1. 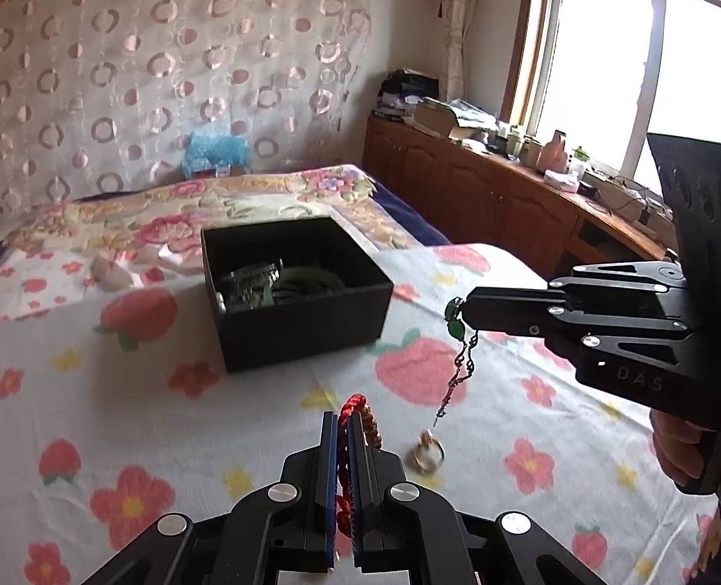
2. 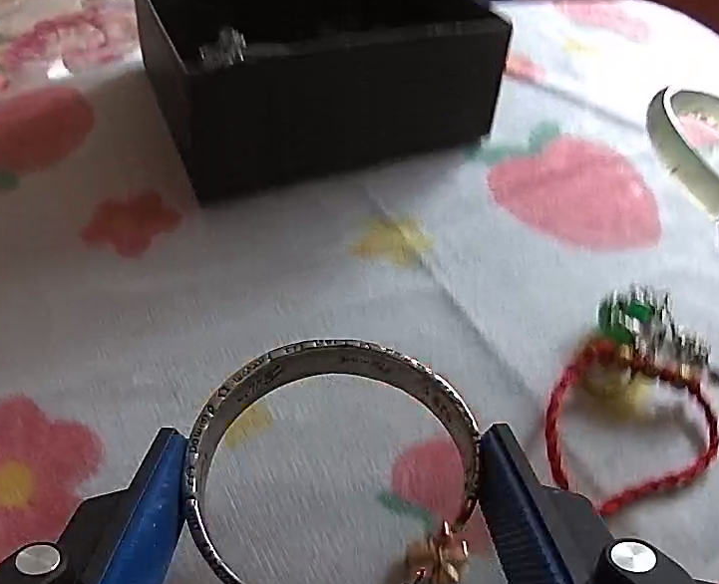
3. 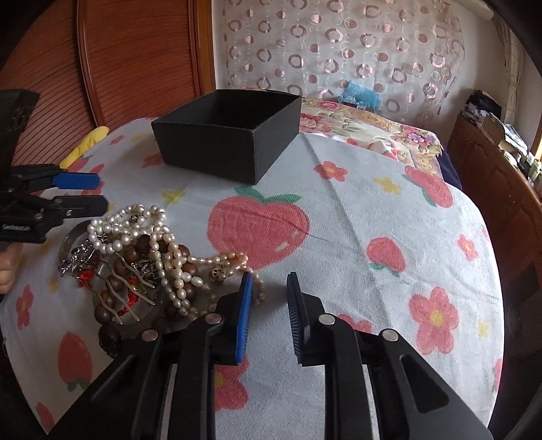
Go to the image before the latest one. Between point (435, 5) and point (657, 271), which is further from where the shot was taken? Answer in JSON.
{"value": "point (435, 5)"}
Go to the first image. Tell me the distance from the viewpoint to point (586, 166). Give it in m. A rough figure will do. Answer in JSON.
{"value_m": 1.4}
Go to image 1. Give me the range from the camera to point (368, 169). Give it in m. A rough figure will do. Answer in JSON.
{"value_m": 2.3}
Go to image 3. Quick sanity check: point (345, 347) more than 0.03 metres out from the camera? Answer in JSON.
{"value": true}
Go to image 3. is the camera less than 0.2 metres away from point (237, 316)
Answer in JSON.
{"value": true}
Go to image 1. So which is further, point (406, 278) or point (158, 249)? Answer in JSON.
{"value": "point (158, 249)"}
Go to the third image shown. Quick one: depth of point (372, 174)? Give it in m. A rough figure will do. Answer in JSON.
{"value_m": 0.2}
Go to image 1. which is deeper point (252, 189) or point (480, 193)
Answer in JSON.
{"value": "point (480, 193)"}
